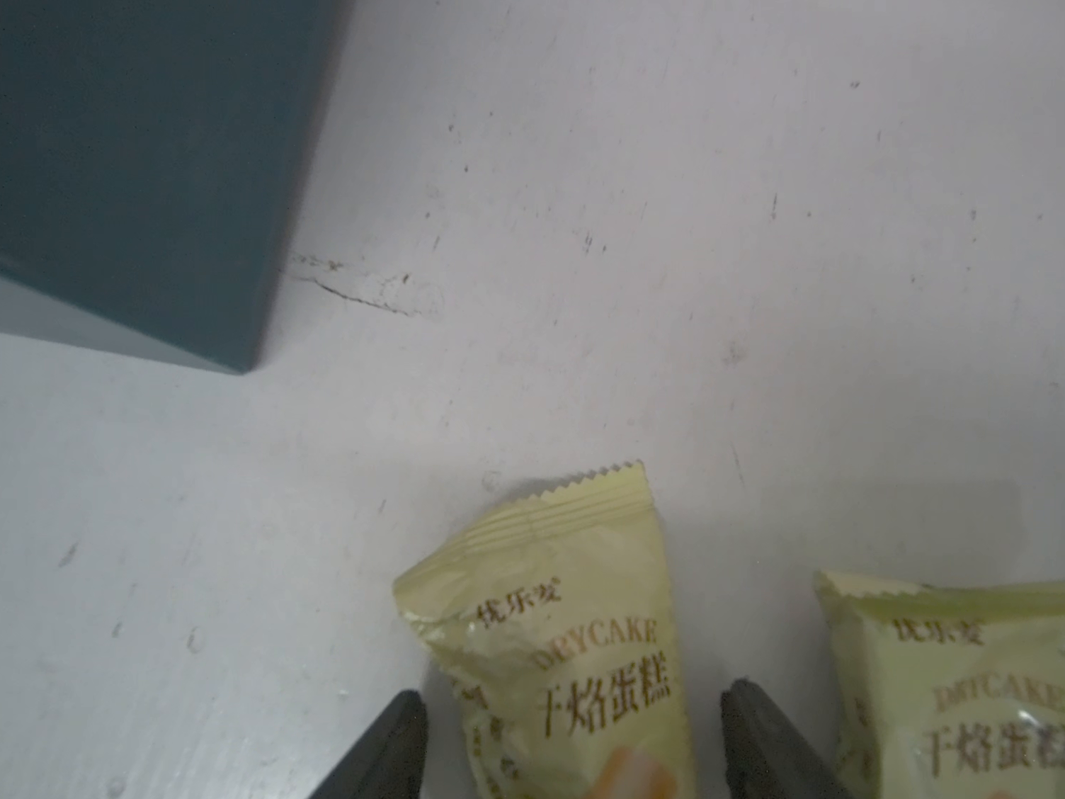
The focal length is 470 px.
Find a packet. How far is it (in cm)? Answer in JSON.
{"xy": [537, 606], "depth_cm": 7.9}
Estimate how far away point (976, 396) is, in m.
0.112
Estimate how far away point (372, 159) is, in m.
0.121
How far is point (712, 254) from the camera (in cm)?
11.9
